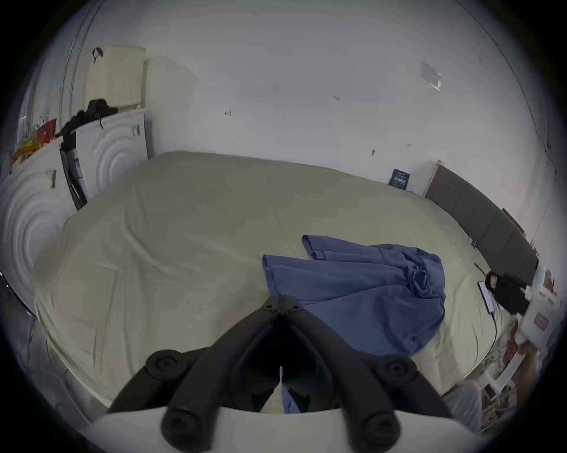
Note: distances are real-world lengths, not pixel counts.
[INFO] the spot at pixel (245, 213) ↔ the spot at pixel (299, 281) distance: 0.249 meters
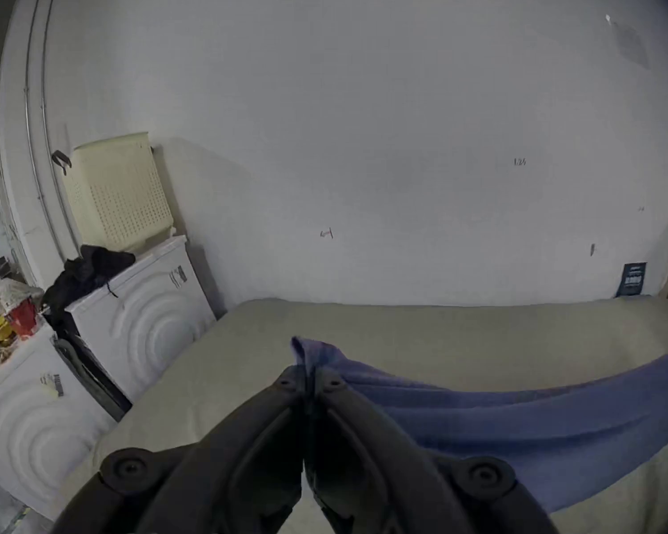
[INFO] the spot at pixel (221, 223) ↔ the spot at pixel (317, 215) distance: 0.440 meters
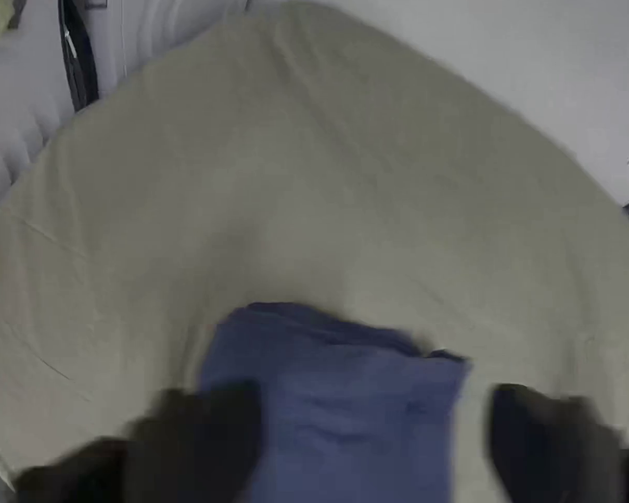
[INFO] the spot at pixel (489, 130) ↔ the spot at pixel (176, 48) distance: 0.677 meters
